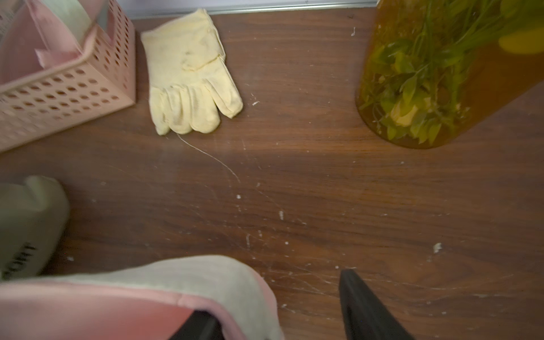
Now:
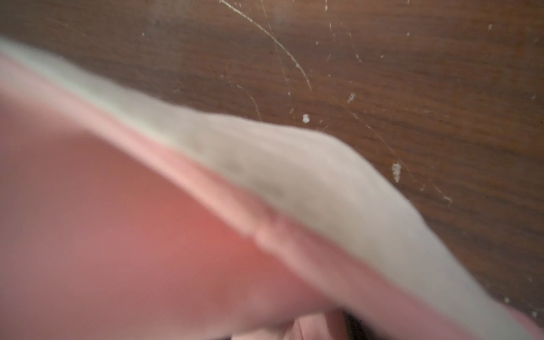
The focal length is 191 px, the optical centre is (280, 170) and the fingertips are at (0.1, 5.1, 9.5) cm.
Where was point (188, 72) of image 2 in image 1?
[179, 182]
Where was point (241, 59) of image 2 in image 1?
[206, 173]
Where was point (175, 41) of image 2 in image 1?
[173, 168]
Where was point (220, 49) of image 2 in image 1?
[196, 170]
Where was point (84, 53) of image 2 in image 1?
[119, 179]
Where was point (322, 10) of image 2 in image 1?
[242, 150]
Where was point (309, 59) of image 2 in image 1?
[238, 170]
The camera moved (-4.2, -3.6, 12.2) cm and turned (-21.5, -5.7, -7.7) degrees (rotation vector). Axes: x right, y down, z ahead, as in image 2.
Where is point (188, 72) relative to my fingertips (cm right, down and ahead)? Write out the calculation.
Match in image 1: (179, 182)
Lens distortion: small, but non-square pixels can throw off triangulation
Depth ≈ 13.1 cm
Right of the camera ≈ -6.4 cm
Down from the camera ≈ -6.3 cm
Offset = (right, down, depth) - fingertips = (-6.4, -6.3, 13.1) - (0.1, 5.1, 9.5) = (-6.5, -11.4, 3.6) cm
Would closing now pinch that exact spot? no
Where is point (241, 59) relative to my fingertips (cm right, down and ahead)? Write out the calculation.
Match in image 1: (206, 173)
Lens distortion: small, but non-square pixels can throw off triangulation
Depth ≈ 12.5 cm
Right of the camera ≈ -2.6 cm
Down from the camera ≈ -6.8 cm
Offset = (right, down, depth) - fingertips = (-2.6, -6.8, 12.5) - (0.1, 5.1, 9.5) = (-2.7, -11.9, 3.0) cm
Would closing now pinch that exact spot? no
